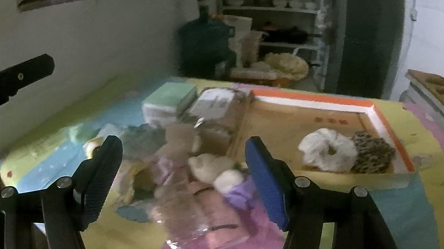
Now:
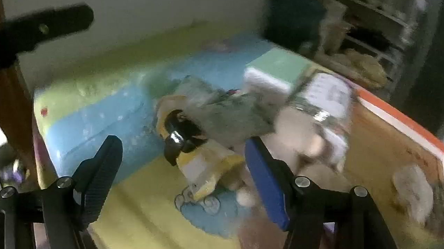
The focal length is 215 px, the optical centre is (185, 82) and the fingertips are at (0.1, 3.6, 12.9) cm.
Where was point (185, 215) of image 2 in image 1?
[121, 214]
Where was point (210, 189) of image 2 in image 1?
[132, 193]
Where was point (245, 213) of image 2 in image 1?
[162, 203]
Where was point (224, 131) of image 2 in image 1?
[134, 151]
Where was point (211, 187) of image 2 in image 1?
[132, 190]
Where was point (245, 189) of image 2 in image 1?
[158, 187]
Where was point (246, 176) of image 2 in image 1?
[155, 177]
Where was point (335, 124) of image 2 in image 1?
[213, 124]
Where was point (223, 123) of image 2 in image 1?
[132, 147]
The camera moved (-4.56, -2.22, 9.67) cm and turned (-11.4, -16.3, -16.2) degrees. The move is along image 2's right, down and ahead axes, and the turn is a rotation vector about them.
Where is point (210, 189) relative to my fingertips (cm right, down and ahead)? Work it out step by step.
Same point in image 1: (132, 193)
Lens distortion: noticeable, but triangulation still works here
Corrected for the turn = (132, 193) rotated by (11.4, 16.3, 16.2) degrees = (175, 132)
Parallax in y = 132 - 189 = -57 px
Pixels from centre = 132 - 82 = 50 px
Depth = (focal length * move down - pixels from centre * move ahead) / parallax = (215 * (-2.22) - 50 * 9.67) / (-57) = (-477.3 - 483.5) / (-57) = -960.8 / (-57) = 16.9 cm
Right of the camera ~ 2.1 cm
Down from the camera ~ 9.4 cm
From the fingertips = (right, down, depth) - fingertips = (2.1, 9.4, 16.9) - (0.1, 3.6, 12.9) = (2.0, 5.8, 4.0) cm
If I closed now, would that point be between the fingertips? no
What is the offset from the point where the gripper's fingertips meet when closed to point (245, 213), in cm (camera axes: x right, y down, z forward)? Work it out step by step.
Same point in image 1: (162, 203)
Lens distortion: too large to triangulate
Estimated depth ~ 16.4 cm
Right of the camera ~ 5.5 cm
Down from the camera ~ 12.1 cm
From the fingertips = (right, down, depth) - fingertips = (5.5, 12.1, 16.4) - (0.1, 3.6, 12.9) = (5.4, 8.5, 3.5) cm
If I closed now, would that point be between the fingertips? no
